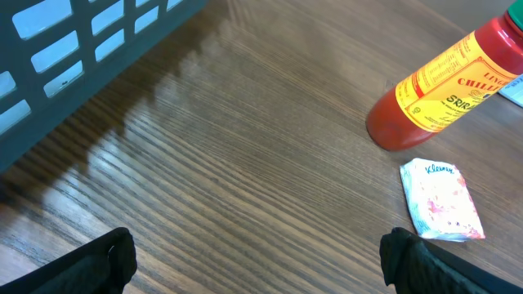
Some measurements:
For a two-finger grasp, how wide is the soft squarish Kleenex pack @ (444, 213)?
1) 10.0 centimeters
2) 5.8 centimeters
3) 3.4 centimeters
2
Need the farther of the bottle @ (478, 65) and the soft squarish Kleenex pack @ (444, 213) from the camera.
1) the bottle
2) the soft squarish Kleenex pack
2
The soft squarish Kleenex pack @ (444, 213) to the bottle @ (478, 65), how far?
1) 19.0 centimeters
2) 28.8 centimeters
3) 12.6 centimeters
3
